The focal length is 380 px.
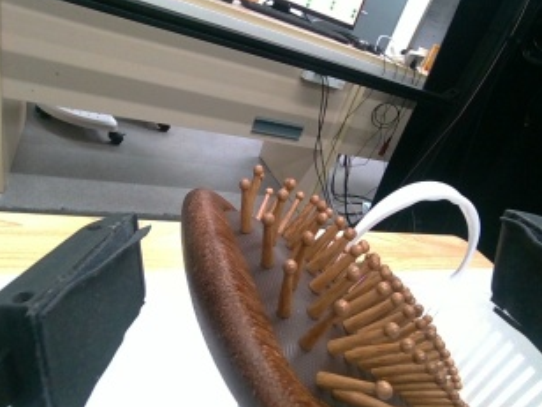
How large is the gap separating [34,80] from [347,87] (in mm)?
1032

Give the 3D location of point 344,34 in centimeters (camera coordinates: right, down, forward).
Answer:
(29.4, -68.1, 153.0)

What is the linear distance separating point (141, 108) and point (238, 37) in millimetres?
485

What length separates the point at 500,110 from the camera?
125.7cm

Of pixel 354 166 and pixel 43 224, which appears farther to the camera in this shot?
pixel 354 166

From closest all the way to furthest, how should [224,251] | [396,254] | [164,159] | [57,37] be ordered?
[224,251]
[396,254]
[57,37]
[164,159]

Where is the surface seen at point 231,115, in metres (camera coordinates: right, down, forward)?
(-0.141, -0.315, 1.372)

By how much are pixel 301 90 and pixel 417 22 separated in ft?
12.717

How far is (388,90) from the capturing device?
1.139 meters

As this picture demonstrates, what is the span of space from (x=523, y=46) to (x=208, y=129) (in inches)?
41.91

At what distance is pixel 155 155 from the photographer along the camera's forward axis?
174.9cm

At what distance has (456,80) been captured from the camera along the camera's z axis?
48.51 inches

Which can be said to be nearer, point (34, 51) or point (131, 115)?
point (34, 51)

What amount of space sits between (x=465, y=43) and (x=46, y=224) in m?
1.279

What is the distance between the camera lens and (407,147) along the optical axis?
1346 millimetres

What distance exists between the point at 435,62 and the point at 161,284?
1223mm

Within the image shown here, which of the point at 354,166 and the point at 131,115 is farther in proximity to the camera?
the point at 354,166

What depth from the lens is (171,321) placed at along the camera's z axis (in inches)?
10.19

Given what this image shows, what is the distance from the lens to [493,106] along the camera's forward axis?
1249mm

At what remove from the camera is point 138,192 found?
1463 mm

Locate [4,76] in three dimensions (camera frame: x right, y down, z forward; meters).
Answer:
(-0.744, -0.354, 1.074)

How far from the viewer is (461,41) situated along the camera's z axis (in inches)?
46.29

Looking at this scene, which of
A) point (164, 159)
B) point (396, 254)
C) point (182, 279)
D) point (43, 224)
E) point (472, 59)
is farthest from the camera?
point (164, 159)
